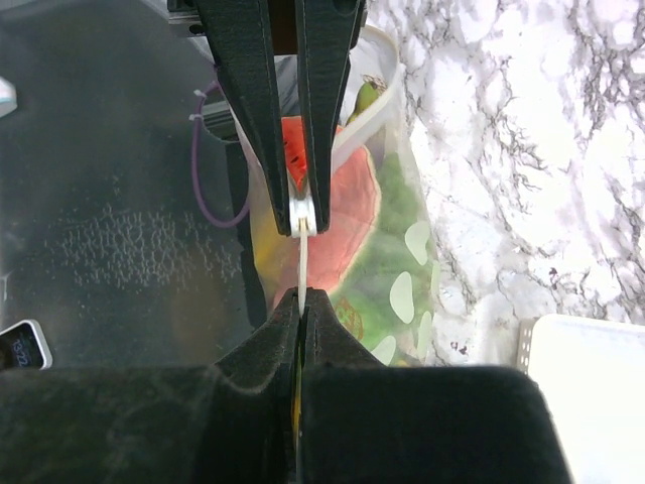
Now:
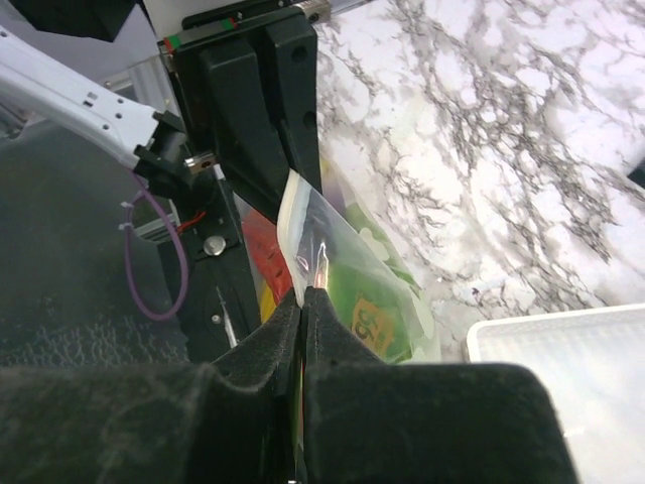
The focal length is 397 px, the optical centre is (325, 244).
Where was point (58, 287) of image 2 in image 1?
[125, 168]
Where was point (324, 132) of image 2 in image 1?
[429, 48]
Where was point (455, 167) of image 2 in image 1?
[574, 124]
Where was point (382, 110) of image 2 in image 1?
[507, 32]
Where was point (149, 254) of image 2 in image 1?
[216, 154]
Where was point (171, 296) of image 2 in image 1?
[233, 204]
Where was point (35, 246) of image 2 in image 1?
[106, 120]
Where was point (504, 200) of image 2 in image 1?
[622, 176]
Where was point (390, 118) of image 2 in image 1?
[514, 45]
